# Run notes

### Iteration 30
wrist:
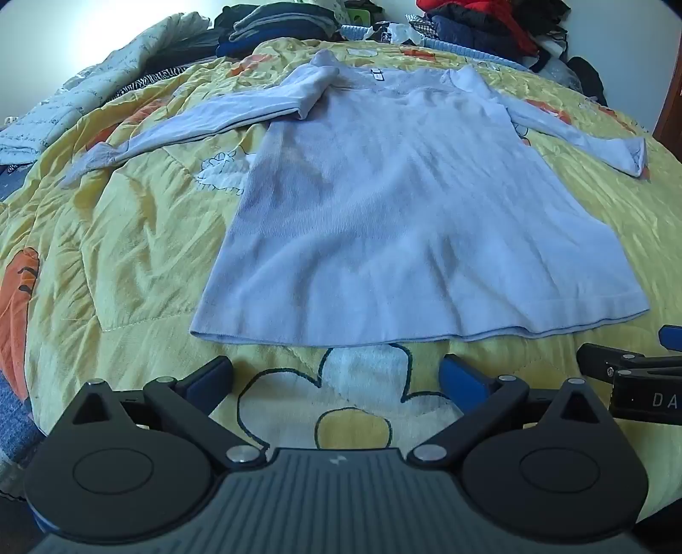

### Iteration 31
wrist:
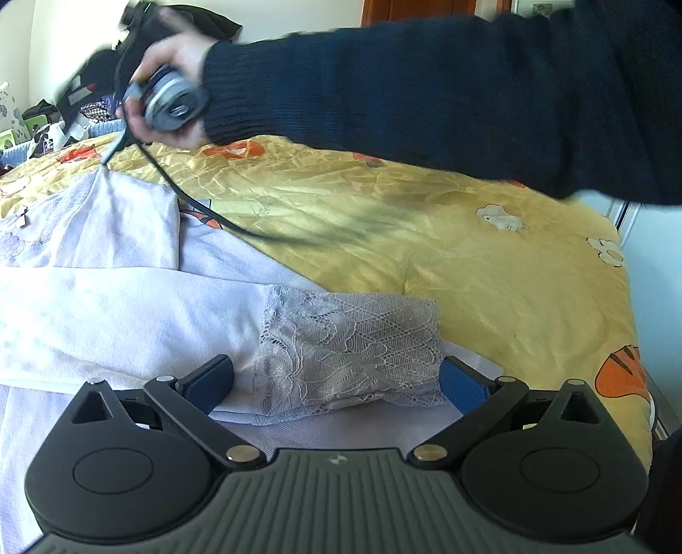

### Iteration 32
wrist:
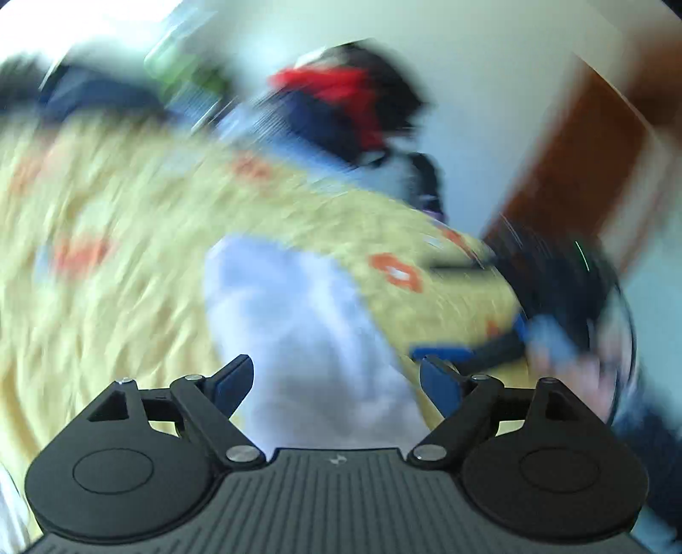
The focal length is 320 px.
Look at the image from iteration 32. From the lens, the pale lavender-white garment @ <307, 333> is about 25.3 centimeters away.
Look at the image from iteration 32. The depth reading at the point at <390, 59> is 148.9 centimeters.
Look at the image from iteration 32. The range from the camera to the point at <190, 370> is 19.4 centimeters.
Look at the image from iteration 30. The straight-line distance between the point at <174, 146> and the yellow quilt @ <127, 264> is 16.0 centimeters.
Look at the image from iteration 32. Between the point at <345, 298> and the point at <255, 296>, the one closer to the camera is the point at <255, 296>.
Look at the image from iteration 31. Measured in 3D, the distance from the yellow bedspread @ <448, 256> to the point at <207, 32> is 188.1 centimeters.
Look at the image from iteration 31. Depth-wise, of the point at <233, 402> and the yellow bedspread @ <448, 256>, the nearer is the point at <233, 402>.
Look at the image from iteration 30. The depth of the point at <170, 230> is 19.3 centimeters.
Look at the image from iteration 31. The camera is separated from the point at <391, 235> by 26.3 centimeters.
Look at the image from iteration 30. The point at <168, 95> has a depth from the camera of 44.3 centimeters.
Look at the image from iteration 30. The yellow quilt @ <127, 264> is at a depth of 17.4 centimeters.
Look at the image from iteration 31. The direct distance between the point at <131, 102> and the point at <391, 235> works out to 25.5 centimeters.
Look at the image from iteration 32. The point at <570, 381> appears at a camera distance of 18.5 centimeters.
